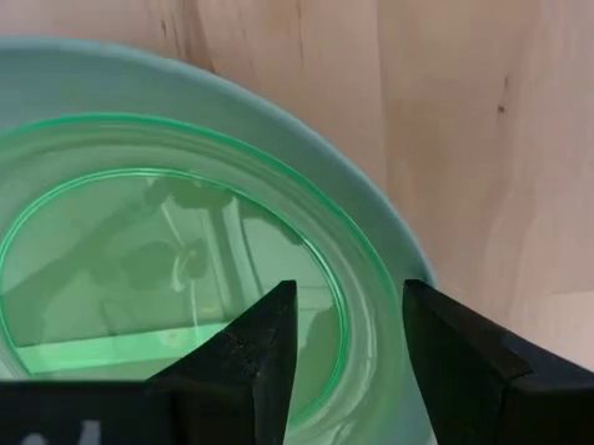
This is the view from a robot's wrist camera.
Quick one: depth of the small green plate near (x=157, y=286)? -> around 13.0 centimeters
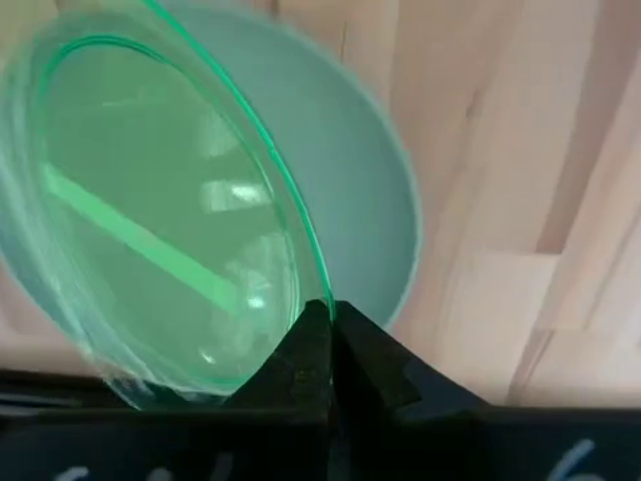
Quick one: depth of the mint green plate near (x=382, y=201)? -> around 19.6 centimeters
